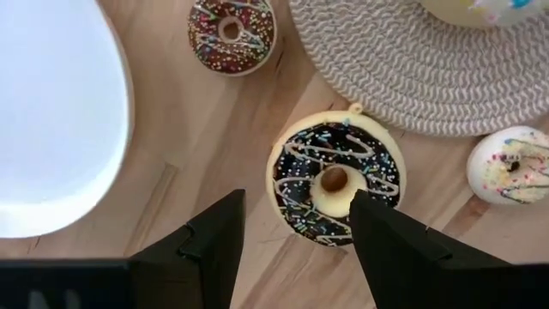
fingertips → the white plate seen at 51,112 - 6.1 in
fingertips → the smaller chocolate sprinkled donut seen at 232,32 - 3.9 in
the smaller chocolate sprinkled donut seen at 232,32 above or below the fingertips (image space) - above
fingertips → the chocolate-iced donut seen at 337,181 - 2.7 in
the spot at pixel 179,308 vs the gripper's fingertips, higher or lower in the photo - lower
